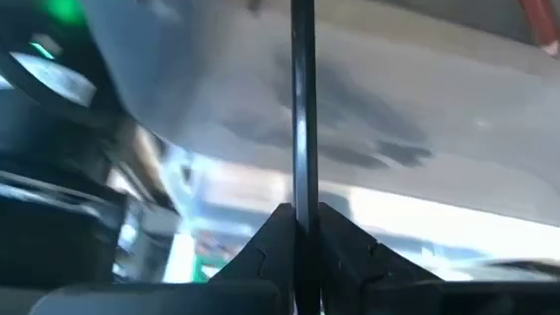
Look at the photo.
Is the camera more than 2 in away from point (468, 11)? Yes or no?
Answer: Yes.
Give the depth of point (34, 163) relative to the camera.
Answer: 5.1 in.
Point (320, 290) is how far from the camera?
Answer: 3.4 in.
